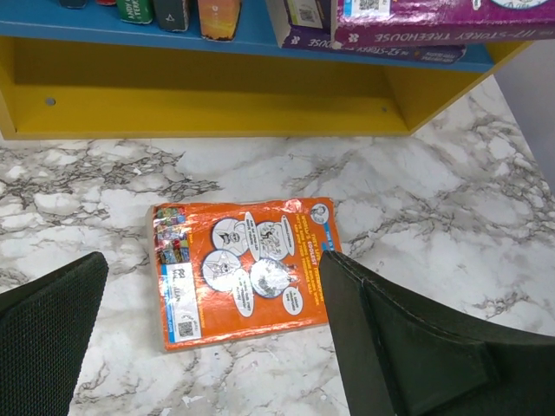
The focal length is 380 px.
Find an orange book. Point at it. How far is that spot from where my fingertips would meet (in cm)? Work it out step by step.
Where the fingertips would meet: at (212, 259), depth ≈ 14.9 cm
Orange book: at (236, 253), depth ≈ 36.0 cm
Forward = object depth - fingertip depth = 36.0 - 14.9 = 21.1 cm
Right of the fingertips ≈ 1.2 cm
Down from the fingertips ≈ 2.1 cm
Straight-line distance = √(forward² + right² + down²) = √(21.1² + 1.2² + 2.1²) = 21.2 cm
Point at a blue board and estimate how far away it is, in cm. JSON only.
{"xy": [36, 19], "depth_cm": 25.2}
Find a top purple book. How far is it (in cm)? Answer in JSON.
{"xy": [374, 22], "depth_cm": 22.7}
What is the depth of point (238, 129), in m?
0.43
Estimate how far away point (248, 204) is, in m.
0.38
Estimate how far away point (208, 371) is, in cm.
33.8
